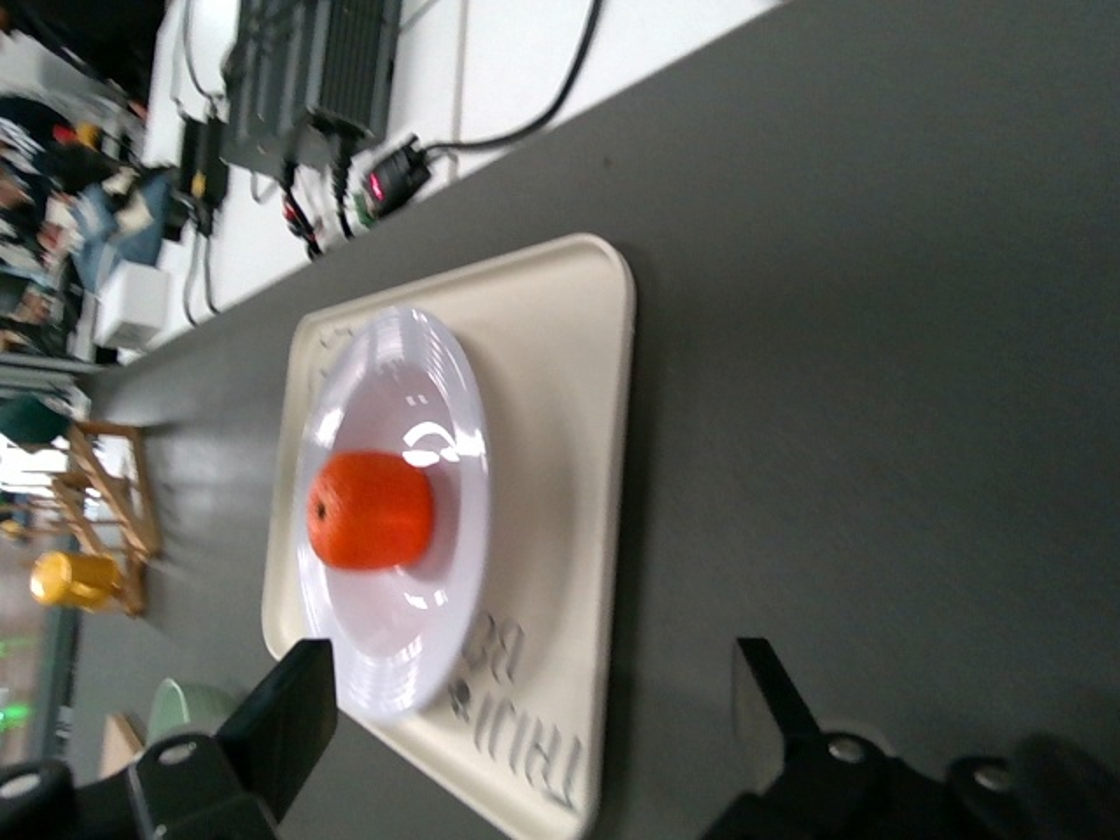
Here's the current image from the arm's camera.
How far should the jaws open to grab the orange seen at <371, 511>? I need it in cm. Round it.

7

